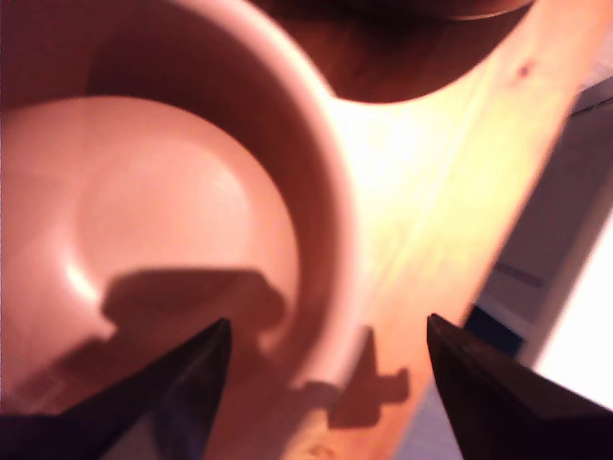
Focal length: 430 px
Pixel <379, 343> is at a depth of 24 cm.
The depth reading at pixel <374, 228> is 23 cm.
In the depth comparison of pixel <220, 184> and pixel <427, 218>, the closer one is pixel <220, 184>.
